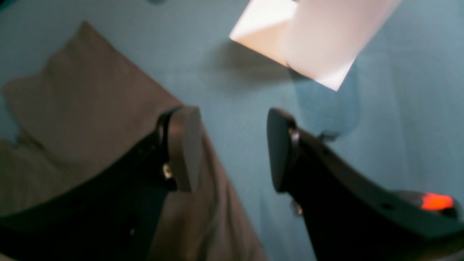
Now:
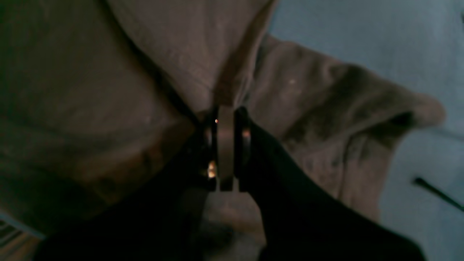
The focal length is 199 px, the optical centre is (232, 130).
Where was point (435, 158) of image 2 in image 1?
out of view
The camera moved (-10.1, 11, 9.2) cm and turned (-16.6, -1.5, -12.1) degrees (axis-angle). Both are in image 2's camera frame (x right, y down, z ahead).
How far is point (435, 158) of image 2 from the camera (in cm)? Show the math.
In image 1: out of view, so can't triangulate
Depth by eye ≈ 14.2 cm
